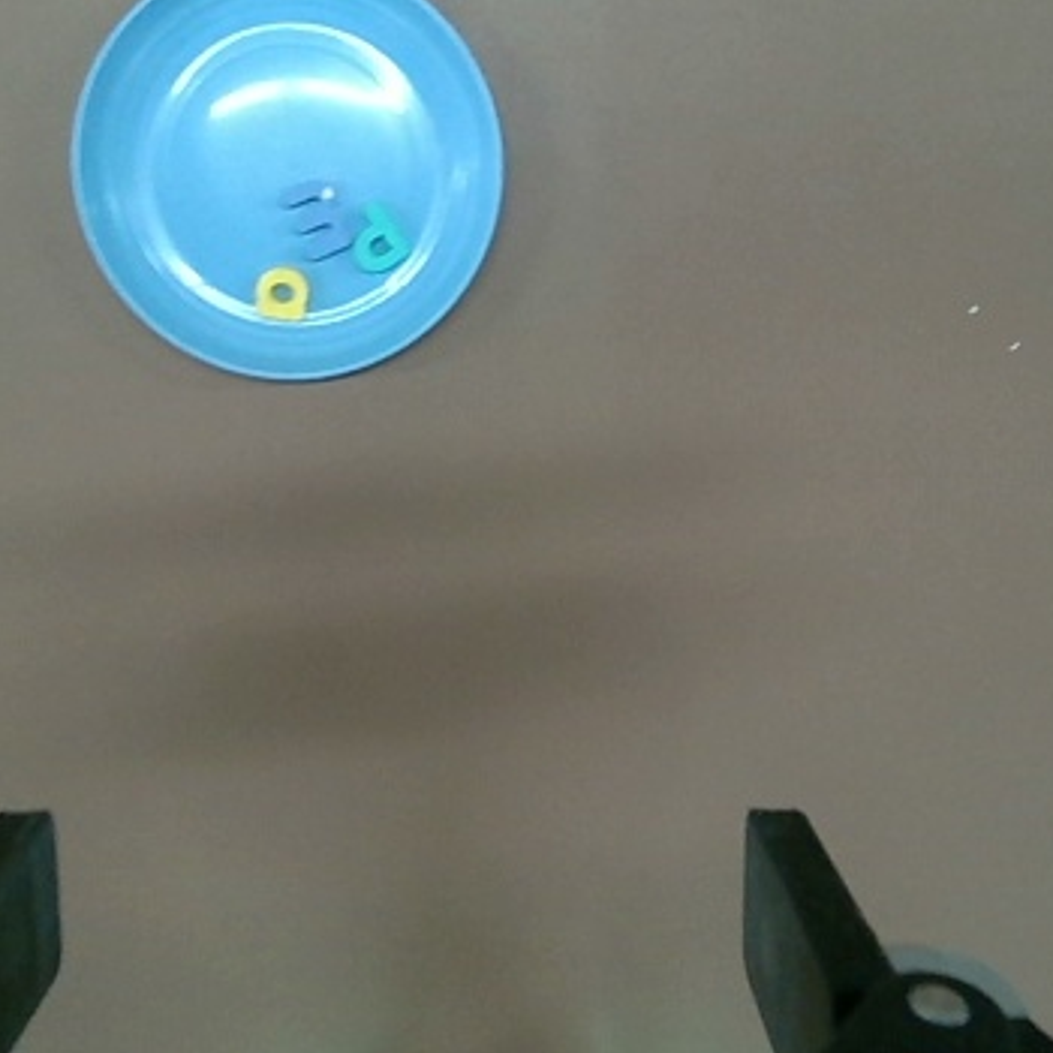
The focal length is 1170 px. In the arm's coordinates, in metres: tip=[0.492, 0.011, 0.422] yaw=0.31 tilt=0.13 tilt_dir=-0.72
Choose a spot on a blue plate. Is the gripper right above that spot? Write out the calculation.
Blue plate: pixel (284, 124)
Going straight down, the gripper lands at: (399, 351)
Offset right in the image ≈ -0.050 m
Offset up in the image ≈ 0.112 m
Image right, in the arm's axes = (cos(yaw), sin(yaw)) = (cos(0.31), sin(0.31)) = (0.952, 0.305)
Image up, in the arm's axes = (-sin(yaw), cos(yaw)) = (-0.305, 0.952)
Move = offset right × image right + offset up × image up = -0.050 × (0.952, 0.305) + 0.112 × (-0.305, 0.952) = (-0.082, 0.091) m
New position = tip + move = (0.492, 0.011) + (-0.082, 0.091) = (0.410, 0.102) m
Distance to move = √((-0.082)² + 0.091²) = 0.122 m
Lined up (within 0.02 m)? 0.122 ≥ 0.02, so no
